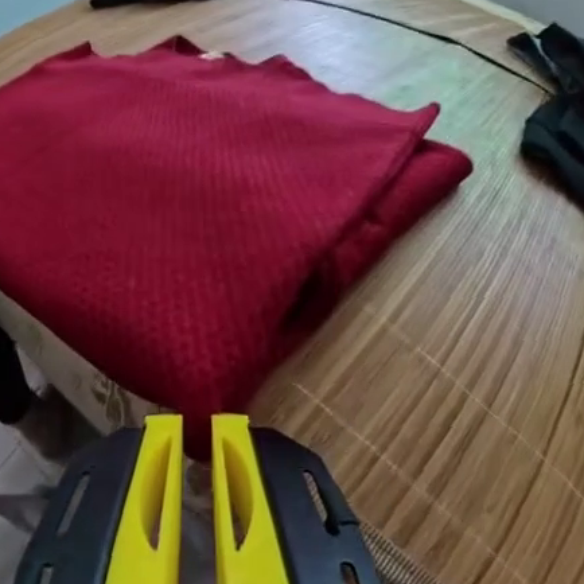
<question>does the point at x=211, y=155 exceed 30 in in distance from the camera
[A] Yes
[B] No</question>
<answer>[B]</answer>
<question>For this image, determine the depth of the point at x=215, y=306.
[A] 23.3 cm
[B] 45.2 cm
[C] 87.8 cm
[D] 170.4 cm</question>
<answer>[A]</answer>
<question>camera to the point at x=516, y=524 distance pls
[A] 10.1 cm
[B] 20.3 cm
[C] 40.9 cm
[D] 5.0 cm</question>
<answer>[B]</answer>
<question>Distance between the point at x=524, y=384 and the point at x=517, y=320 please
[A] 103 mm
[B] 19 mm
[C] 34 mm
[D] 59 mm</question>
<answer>[D]</answer>
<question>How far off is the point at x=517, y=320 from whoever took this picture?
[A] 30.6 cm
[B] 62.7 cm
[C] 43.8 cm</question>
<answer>[A]</answer>
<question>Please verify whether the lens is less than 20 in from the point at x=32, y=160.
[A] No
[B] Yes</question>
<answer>[B]</answer>
